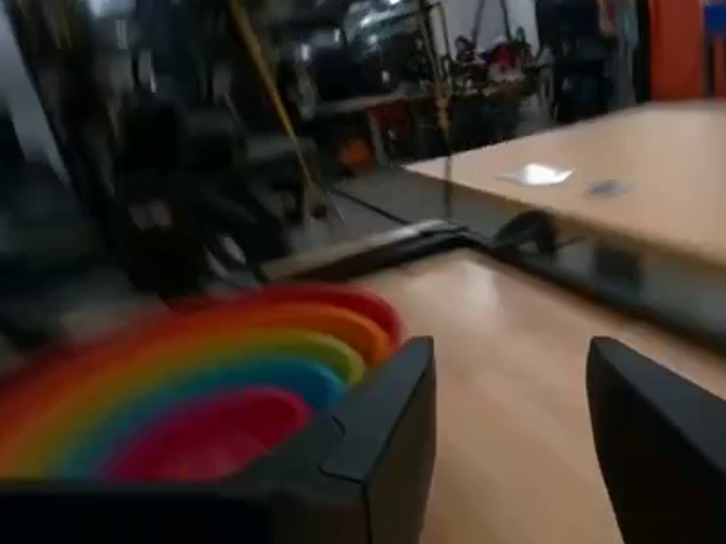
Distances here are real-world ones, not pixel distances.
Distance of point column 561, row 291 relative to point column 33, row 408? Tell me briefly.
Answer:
That's roughly 46.2 cm.
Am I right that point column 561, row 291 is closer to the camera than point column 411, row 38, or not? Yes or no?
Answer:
Yes
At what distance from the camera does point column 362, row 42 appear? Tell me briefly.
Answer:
Roughly 487.4 cm from the viewpoint.
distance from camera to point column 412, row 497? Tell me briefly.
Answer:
The camera is 8.1 cm from point column 412, row 497.
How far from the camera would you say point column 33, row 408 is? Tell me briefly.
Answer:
I'd say 38.9 cm.
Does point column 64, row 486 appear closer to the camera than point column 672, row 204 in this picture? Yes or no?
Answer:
Yes
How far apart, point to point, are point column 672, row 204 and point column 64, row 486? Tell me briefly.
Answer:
Somewhere around 74.4 cm.
